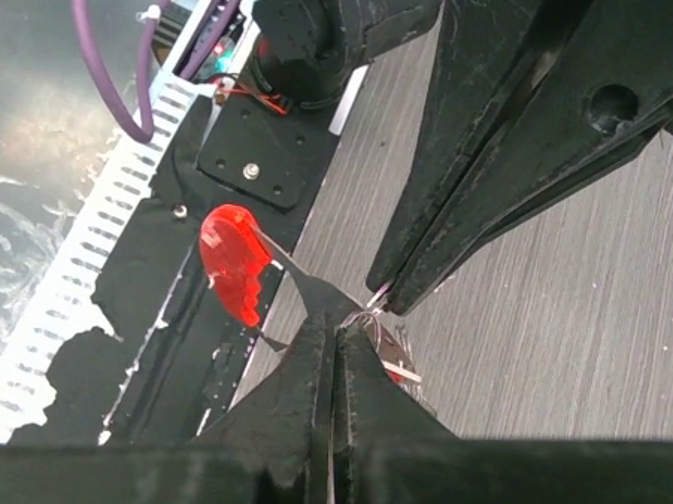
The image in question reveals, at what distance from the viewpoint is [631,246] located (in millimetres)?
495

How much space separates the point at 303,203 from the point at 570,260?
20.5 cm

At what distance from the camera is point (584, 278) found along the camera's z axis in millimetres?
476

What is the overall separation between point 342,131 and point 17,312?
0.777 ft

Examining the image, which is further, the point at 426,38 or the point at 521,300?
the point at 426,38

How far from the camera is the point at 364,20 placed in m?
0.331

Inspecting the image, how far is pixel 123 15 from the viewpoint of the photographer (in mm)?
433

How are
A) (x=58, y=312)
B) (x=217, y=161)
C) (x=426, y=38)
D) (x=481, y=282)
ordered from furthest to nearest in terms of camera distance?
(x=426, y=38), (x=481, y=282), (x=217, y=161), (x=58, y=312)

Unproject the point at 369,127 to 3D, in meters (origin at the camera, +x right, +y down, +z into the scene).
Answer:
(0.024, -0.089, 0.462)

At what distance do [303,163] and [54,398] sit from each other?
20.9 cm

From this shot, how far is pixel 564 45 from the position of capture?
11.6 centimetres

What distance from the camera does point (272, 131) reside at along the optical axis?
1.420 ft

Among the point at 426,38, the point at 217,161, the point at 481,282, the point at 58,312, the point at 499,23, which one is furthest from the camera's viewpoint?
the point at 426,38

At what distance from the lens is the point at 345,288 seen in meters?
0.427

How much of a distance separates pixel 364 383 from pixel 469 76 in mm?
61

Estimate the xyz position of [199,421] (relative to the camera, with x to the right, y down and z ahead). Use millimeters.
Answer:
(-81, 100, 380)

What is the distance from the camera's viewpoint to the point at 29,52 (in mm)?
410

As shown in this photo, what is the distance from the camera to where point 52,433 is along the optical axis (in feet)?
1.171

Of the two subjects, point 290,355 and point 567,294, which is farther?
point 567,294

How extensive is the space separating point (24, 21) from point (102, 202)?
0.130 m

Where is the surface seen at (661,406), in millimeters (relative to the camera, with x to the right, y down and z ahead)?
(238, 113, 466)

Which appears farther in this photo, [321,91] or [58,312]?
[321,91]

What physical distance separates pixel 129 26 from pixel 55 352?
219mm
